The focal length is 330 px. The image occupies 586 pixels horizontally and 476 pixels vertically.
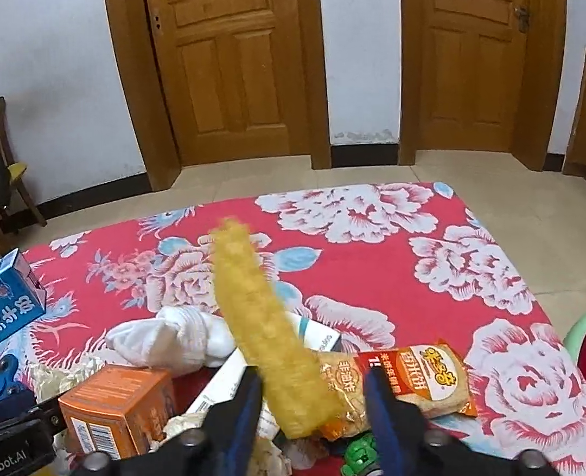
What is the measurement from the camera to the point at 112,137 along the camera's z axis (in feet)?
5.157

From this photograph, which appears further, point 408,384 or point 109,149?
point 109,149

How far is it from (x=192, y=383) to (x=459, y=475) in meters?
0.169

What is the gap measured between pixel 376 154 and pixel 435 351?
5.323 feet

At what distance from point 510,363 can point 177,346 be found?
20.0 centimetres

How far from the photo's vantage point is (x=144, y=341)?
14.9 cm

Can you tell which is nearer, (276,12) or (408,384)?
(408,384)

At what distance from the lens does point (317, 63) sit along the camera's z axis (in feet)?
4.571

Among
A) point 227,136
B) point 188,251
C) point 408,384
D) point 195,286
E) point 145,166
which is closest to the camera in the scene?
point 408,384

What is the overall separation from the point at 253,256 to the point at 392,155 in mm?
1673

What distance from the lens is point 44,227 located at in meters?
1.742

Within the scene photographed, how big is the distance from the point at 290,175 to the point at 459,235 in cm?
145.5

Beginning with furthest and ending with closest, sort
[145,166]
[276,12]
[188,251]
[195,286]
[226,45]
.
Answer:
[145,166], [226,45], [276,12], [188,251], [195,286]

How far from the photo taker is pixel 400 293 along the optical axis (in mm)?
230

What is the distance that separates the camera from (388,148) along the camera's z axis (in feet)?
5.376

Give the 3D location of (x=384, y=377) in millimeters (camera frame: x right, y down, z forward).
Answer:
(30, 45, 100)

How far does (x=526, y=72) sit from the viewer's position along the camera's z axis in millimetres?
1473

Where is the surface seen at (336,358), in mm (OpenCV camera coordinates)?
(22, 59, 157)

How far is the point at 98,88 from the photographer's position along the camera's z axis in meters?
1.392

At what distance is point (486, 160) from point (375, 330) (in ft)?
6.381

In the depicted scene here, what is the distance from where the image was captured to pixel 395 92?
4.812ft

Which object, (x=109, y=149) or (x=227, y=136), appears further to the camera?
(x=227, y=136)

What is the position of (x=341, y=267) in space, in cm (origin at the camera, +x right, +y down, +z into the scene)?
(3.8, 2.3, 26.1)
